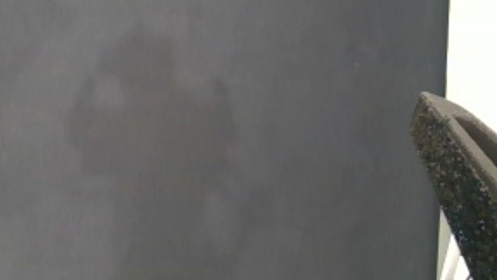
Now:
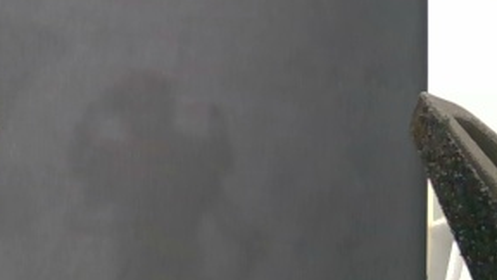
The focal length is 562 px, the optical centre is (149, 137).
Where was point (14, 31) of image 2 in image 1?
[17, 2]
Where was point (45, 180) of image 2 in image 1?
[48, 159]
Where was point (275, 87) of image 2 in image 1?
[288, 65]
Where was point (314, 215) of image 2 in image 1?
[325, 199]
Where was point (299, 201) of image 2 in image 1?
[309, 185]
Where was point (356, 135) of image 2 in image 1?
[370, 117]
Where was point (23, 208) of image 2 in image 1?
[25, 187]
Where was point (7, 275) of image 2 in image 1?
[9, 257]
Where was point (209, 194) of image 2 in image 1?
[217, 176]
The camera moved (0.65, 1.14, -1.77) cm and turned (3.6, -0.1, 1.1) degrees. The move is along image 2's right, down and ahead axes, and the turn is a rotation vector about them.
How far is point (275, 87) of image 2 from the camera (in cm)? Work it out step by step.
In image 1: (288, 65)
Lens distortion: small
With the camera's turn undone = (288, 65) rotated by (-3.6, 0.1, -1.1) degrees = (287, 98)
Disparity in x = 287 - 275 = 12 px
Pixels from centre = 287 - 149 = 138 px
Depth = (focal length * move right - pixels from centre * move ahead) / disparity = (562 * 0.65 - 138 * (-1.77)) / 12 = (365.3 - (-244.26)) / 12 = 609.56 / 12 = 50.8 cm
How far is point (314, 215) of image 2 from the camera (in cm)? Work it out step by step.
In image 1: (325, 199)
Lens distortion: small
With the camera's turn undone = (325, 199) rotated by (-3.6, 0.1, -1.1) degrees = (329, 232)
Disparity in y = 232 - 215 = 17 px
Pixels from centre = 232 - 137 = 95 px
Depth = (focal length * move down - pixels from centre * move ahead) / disparity = (562 * 1.14 - 95 * (-1.77)) / 17 = (640.68 - (-168.15)) / 17 = 808.83 / 17 = 47.6 cm
